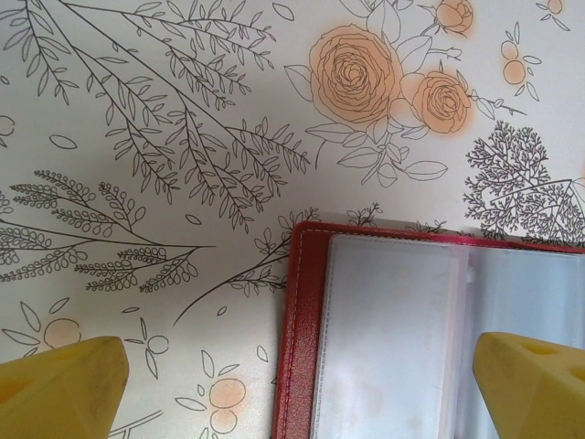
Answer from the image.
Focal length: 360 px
Advance the TCP 9.5 cm along its approach direction: would it remain short of the red wallet?
no
How far does the red wallet sit to either side of the jaws? Give it in centimetres.
right by 0.4 cm
Gripper vs the red wallet in the camera picture: move up or move down to point straight at it?
up
